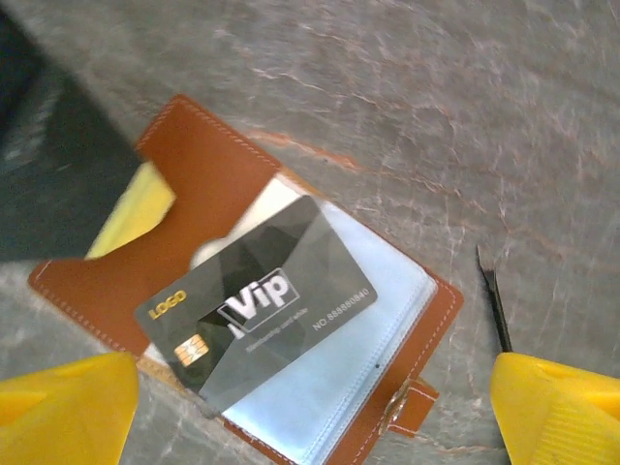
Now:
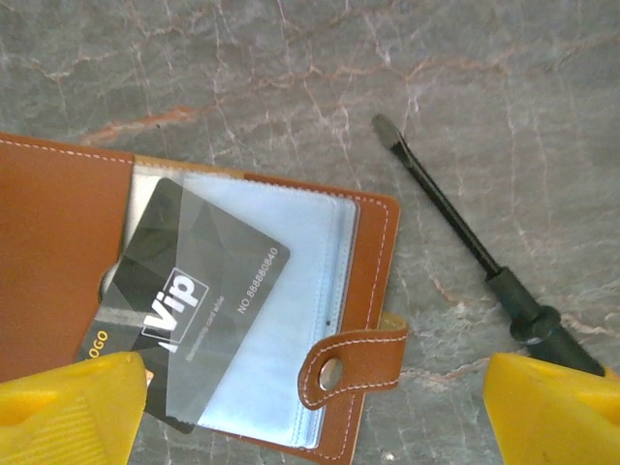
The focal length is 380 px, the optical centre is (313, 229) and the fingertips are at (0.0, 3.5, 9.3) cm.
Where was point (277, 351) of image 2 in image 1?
[328, 373]
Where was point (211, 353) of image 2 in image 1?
[271, 352]
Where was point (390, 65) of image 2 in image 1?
[503, 218]
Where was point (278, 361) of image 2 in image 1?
[324, 383]
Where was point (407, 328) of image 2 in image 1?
[438, 397]
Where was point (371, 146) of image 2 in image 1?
[469, 262]
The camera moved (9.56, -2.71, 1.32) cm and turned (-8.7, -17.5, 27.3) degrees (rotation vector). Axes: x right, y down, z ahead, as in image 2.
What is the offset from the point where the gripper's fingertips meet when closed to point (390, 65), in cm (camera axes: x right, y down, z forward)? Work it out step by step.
In image 1: (503, 218)
Lens distortion: small
With the camera's turn undone = (503, 218) rotated by (8.7, 17.5, -27.3) degrees = (635, 8)
Disparity in x = 635 − 390 = 245 px
Pixels from centre = 635 − 313 = 322 px
Depth = (focal length × move right − pixels from centre × move ahead) / disparity = (380 × 9.56 − 322 × 1.32) / 245 = (3632.8 − 425.04) / 245 = 3207.76 / 245 = 13.1 cm
Right of the camera = (x − centre x) × depth / focal length = (390 − 313) × 13.1 / 380 = 2.7 cm
Down from the camera = (y − centre y) × depth / focal length = (65 − 229) × 13.1 / 380 = -5.7 cm
Offset = (right, down, depth) − fingertips = (2.7, -5.7, 13.1) − (0.0, 3.5, 9.3) = (2.7, -9.2, 3.8) cm
Would closing now pinch that exact spot? no
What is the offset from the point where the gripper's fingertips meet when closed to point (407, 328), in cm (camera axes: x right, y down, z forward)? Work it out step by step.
In image 1: (438, 397)
Lens distortion: small
With the camera's turn undone = (438, 397) rotated by (8.7, 17.5, -27.3) degrees = (636, 244)
Disparity in x = 636 − 407 = 229 px
Pixels from centre = 636 − 313 = 323 px
Depth = (focal length × move right − pixels from centre × move ahead) / disparity = (380 × 9.56 − 323 × 1.32) / 229 = (3632.8 − 426.36) / 229 = 3206.44 / 229 = 14.0 cm
Right of the camera = (x − centre x) × depth / focal length = (407 − 313) × 14.0 / 380 = 3.5 cm
Down from the camera = (y − centre y) × depth / focal length = (328 − 229) × 14.0 / 380 = 3.6 cm
Offset = (right, down, depth) − fingertips = (3.5, 3.6, 14.0) − (0.0, 3.5, 9.3) = (3.5, 0.1, 4.7) cm
Would closing now pinch that exact spot? no
